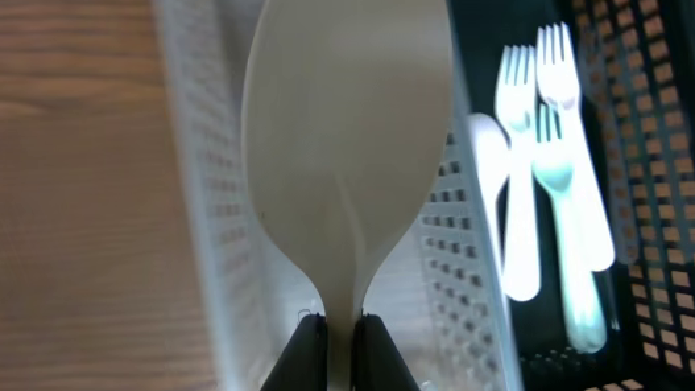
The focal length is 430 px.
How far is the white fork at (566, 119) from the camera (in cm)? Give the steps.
Actual span ≈ 16.0 cm
Opposite edges: (547, 26), (597, 269)
Span in pixels = √((597 - 547)² + (269 - 26)²) = 248 px
Distance = focal length · actual span / span in pixels = 430 · 16.0 / 248 = 27.7 cm
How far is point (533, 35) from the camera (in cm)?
27.7
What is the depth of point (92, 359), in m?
0.263
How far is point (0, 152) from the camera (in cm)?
26.5
